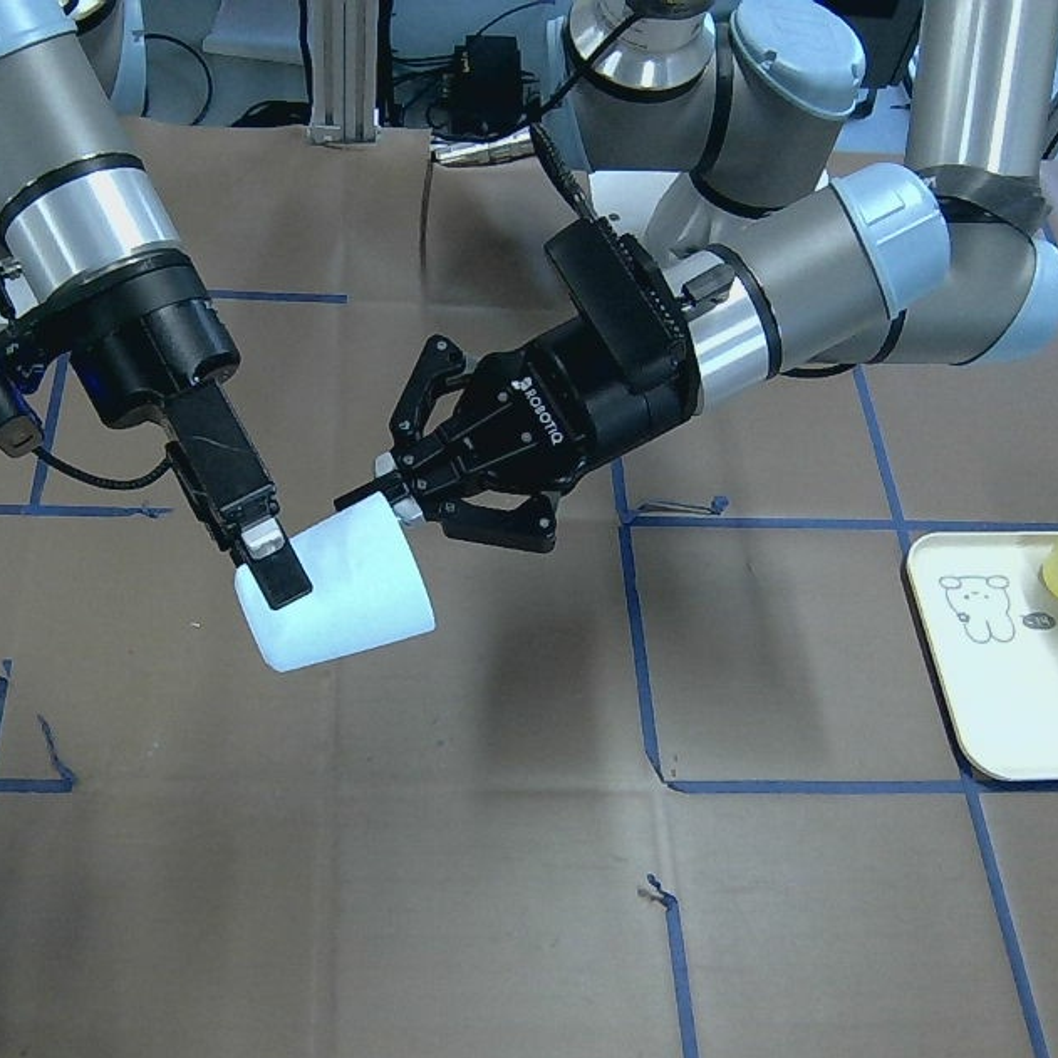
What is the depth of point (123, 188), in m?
0.54
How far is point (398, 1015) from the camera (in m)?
0.77
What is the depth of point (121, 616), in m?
0.91
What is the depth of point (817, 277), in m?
0.57
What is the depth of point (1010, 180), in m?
0.66
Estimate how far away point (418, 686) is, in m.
0.90
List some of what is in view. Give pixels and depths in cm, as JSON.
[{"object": "cream serving tray", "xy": [1032, 678], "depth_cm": 92.3}]
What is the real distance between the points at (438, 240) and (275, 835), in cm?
61.3
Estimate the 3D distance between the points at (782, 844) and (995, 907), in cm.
15.4
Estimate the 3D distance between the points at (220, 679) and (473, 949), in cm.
27.8
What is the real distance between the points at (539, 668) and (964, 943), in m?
0.36
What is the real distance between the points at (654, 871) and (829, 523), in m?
0.35
